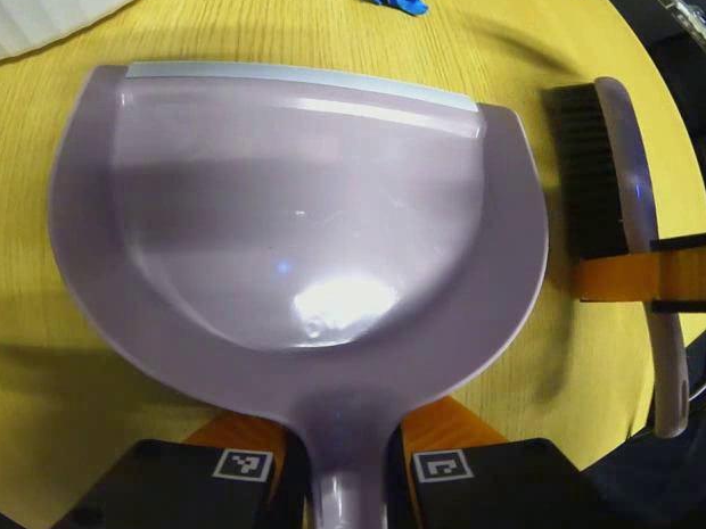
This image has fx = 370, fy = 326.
Q1. What is the direct line distance between pixel (505, 131) and the pale lilac plastic dustpan seen at (297, 204)?
A1. Straight line: 11.9 cm.

Q2. Range to the pale lilac plastic dustpan seen at (297, 204)?
A2. It's 15.5 cm away.

Q3. Let me know how far beyond pixel (477, 349) pixel (281, 43) sits along the viewing direction.
A3. Estimated 3.7 cm.

Q4. Less than 9 cm between the lens and pixel (104, 198)? Return a boolean.
A4. false

Q5. Guess how far pixel (505, 131) is from the lens.
A5. Pixel (505, 131) sits about 17.2 cm away.

Q6. Pixel (350, 463): more than 20 cm from the lens or not? Return a boolean.
A6. false

